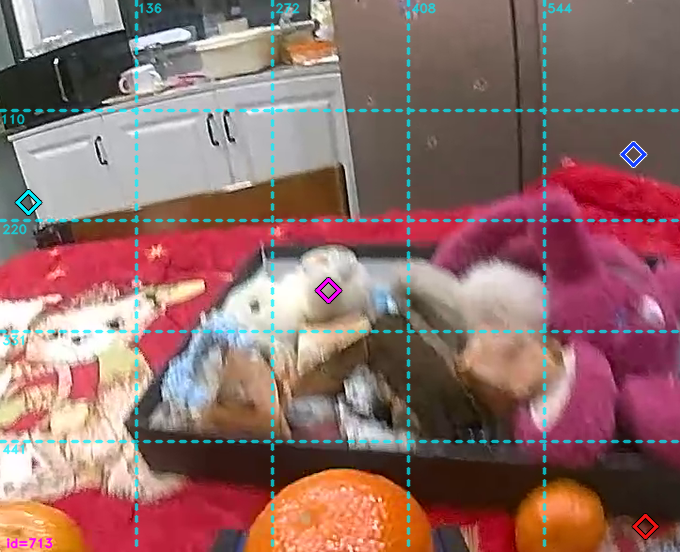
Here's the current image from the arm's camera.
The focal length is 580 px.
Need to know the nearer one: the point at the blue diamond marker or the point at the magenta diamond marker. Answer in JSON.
{"estimate": "point at the magenta diamond marker"}
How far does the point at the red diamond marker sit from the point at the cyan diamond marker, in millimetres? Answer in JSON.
{"estimate_mm": 2518}
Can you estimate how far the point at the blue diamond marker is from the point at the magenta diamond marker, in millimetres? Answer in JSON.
{"estimate_mm": 1106}
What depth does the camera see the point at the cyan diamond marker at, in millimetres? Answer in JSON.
{"estimate_mm": 2215}
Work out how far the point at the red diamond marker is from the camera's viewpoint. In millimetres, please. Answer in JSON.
{"estimate_mm": 219}
